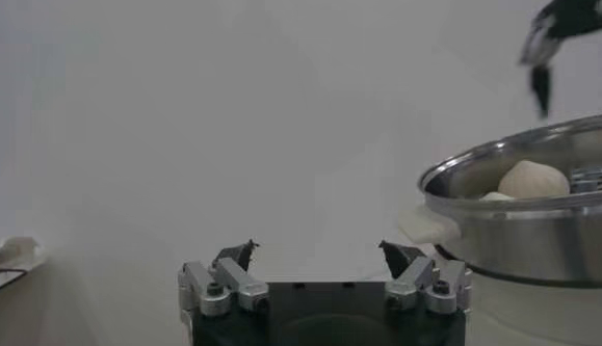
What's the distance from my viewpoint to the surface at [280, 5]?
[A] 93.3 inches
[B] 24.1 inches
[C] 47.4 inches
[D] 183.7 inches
B
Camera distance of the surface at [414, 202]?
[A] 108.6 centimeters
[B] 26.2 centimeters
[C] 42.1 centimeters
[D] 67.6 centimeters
D
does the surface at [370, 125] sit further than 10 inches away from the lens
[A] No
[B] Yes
B
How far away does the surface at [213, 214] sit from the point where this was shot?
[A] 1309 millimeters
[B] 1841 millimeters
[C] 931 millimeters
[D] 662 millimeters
D
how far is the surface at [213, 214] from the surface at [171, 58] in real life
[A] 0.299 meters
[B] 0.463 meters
A
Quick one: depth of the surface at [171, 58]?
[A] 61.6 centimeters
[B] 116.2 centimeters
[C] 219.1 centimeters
A
